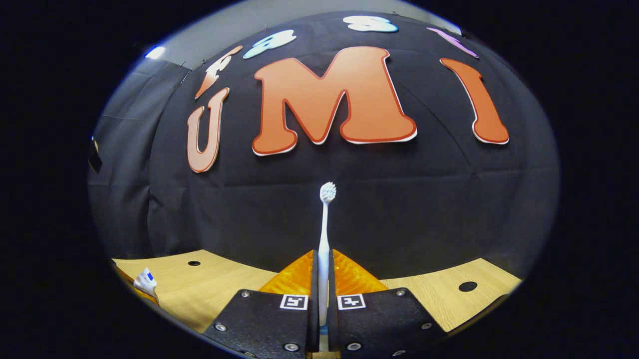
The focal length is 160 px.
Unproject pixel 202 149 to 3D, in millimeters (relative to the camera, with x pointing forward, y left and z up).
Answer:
(405, 381, 126)

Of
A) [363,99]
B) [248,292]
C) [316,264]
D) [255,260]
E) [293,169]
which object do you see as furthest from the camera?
[255,260]

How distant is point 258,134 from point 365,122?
23.2 cm

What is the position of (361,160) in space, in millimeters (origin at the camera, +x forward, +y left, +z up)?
(282, -75, 47)

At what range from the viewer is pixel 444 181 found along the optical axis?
0.794ft

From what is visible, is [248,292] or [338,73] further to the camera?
[338,73]

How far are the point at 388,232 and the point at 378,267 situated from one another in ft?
0.375

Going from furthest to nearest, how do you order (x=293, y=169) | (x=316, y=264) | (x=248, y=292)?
1. (x=293, y=169)
2. (x=316, y=264)
3. (x=248, y=292)

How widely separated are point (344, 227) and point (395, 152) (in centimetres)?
19.3

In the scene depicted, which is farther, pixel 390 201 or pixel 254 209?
pixel 254 209

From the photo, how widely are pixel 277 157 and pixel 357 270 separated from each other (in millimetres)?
289

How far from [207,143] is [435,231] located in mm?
661

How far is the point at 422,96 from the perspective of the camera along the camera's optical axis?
221 mm

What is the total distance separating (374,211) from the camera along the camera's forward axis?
293mm

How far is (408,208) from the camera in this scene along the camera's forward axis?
0.273 m

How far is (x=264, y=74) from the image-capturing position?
0.300 m

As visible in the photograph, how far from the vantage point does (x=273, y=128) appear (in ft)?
1.036

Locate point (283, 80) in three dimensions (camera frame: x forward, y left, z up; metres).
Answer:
(0.290, 0.086, 0.271)

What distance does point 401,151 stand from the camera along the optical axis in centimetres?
25.8

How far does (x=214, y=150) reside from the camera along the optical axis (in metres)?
0.383

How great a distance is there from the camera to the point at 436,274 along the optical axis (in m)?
0.282

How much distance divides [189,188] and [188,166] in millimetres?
97

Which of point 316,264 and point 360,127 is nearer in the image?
point 316,264
